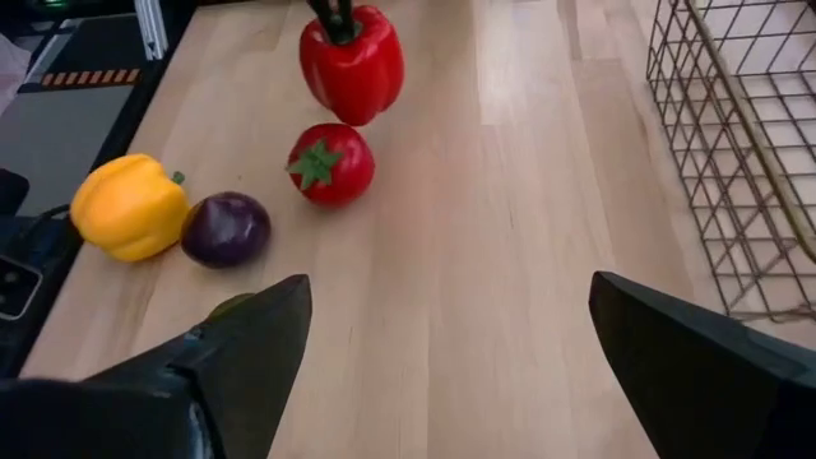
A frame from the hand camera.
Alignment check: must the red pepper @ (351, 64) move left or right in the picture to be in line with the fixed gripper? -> right
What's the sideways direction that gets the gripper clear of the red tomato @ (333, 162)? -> right
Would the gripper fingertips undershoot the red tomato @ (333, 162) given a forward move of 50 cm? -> no
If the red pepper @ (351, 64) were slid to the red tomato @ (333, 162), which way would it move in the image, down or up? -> down
